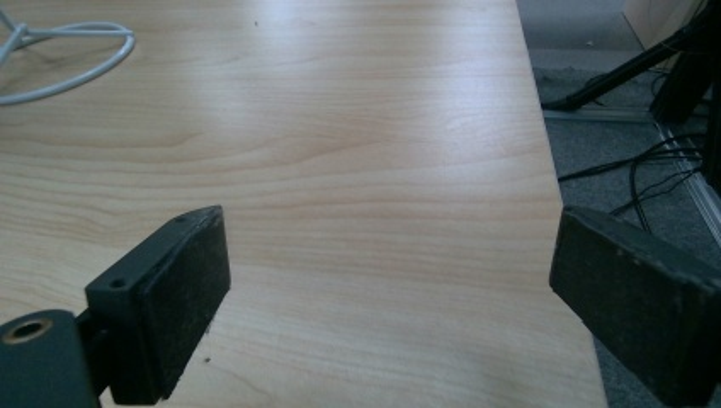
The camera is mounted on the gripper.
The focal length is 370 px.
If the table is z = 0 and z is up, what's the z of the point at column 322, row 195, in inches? 0.0
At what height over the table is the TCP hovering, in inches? 1.7
